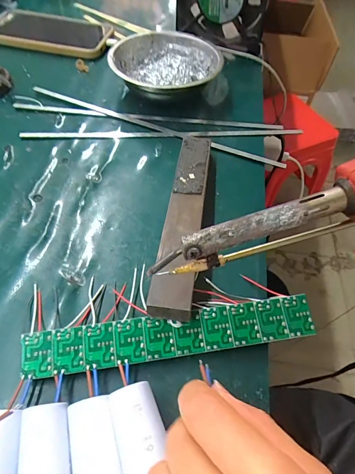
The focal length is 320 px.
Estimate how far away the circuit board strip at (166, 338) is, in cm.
21.0
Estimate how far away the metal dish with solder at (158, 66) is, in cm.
39.2
